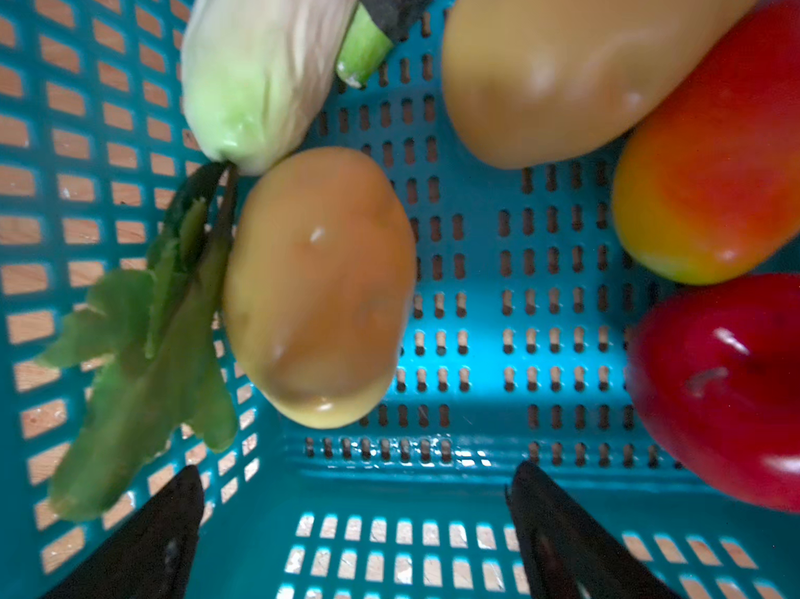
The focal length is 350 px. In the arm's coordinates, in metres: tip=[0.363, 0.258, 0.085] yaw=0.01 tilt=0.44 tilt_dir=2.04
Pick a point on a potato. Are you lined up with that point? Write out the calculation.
Potato: pixel (320, 287)
Where the gripper would land: (385, 388)
Offset right in the picture ~ -0.013 m
Offset up in the picture ~ 0.047 m
Picture right, in the arm's axes = (cos(yaw), sin(yaw)) = (cos(0.01), sin(0.01)) = (1.000, 0.010)
Picture up, in the arm's axes = (-sin(yaw), cos(yaw)) = (-0.010, 1.000)
Move = offset right * picture right + offset up * picture up = -0.013 * (1.000, 0.010) + 0.047 * (-0.010, 1.000) = (-0.013, 0.047) m
New position = tip + move = (0.363, 0.258) + (-0.013, 0.047) = (0.350, 0.305) m
Length of the move = sqrt((-0.013)**2 + 0.047**2) = 0.049 m
Lined up (within 0.02 m)? 0.049 >= 0.02, so no
